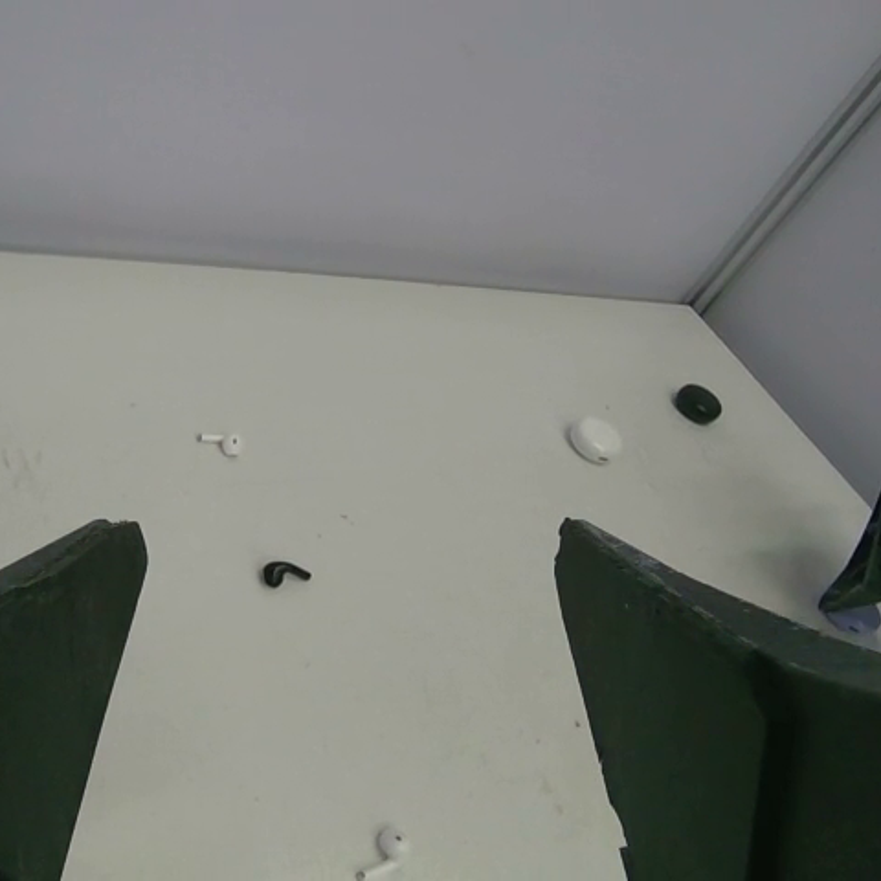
Relative to the gripper, how far over to the left or right is the white earbud at (391, 843) (cm)? No need to be exact. Write numbers in words.
Three centimetres to the right.

